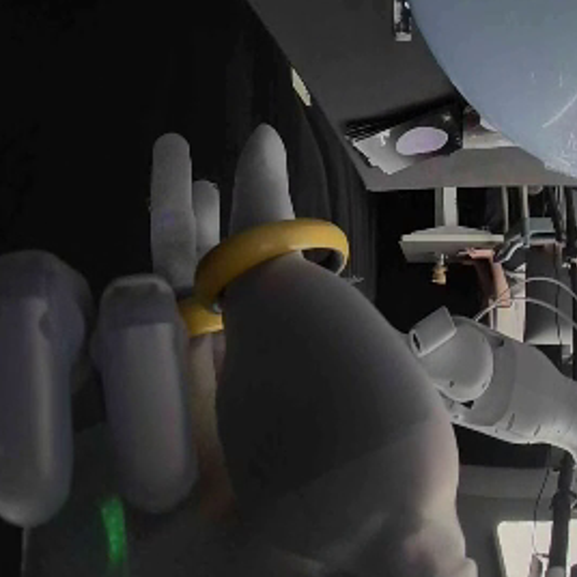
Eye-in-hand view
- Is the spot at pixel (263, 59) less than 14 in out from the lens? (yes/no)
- No.
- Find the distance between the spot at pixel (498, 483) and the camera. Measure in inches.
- It's 79.6 in away.
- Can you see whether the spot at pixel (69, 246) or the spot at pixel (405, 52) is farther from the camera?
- The spot at pixel (69, 246), it's more distant.
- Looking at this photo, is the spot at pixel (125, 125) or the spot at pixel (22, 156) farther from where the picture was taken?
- The spot at pixel (125, 125) is further.
